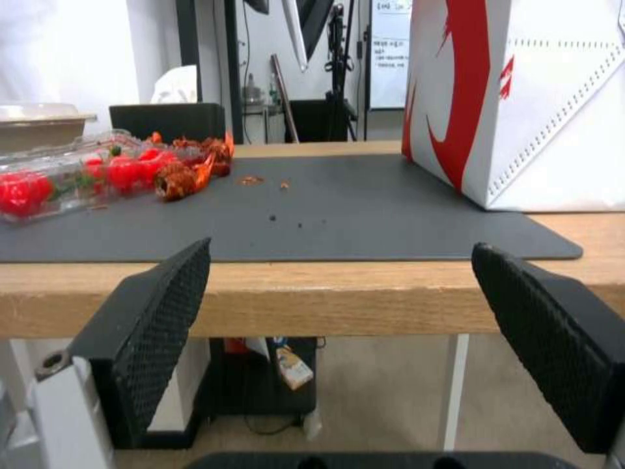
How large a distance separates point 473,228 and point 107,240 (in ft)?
0.888

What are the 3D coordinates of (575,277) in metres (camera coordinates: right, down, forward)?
(0.139, 0.016, 0.167)

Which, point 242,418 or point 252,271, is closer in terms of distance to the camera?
point 252,271

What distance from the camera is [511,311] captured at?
0.322ft

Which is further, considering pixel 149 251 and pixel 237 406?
pixel 237 406

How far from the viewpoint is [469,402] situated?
120.0cm

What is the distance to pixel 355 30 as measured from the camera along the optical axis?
7.910ft

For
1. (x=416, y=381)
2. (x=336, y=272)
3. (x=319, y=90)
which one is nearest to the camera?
(x=336, y=272)

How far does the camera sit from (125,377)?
0.068 metres

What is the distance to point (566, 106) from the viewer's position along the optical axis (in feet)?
0.798

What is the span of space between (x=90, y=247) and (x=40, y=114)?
14.16 inches

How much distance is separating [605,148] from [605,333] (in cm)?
25.2

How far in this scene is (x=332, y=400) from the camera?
1.207 metres

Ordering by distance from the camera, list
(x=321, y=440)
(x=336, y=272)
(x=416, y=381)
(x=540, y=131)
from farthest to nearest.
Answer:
(x=416, y=381) → (x=321, y=440) → (x=540, y=131) → (x=336, y=272)

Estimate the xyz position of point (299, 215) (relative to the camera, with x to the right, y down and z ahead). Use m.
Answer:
(-0.012, -0.014, 0.274)

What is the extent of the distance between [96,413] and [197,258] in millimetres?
50

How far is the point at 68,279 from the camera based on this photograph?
0.611ft

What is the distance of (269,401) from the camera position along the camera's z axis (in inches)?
43.57

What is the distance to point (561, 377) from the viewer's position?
0.259 feet

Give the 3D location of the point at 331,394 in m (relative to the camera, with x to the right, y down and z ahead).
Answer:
(0.066, 0.460, 1.232)

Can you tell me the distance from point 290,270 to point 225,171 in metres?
0.277

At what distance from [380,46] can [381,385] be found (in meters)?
1.929

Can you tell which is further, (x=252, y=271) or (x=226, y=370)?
(x=226, y=370)
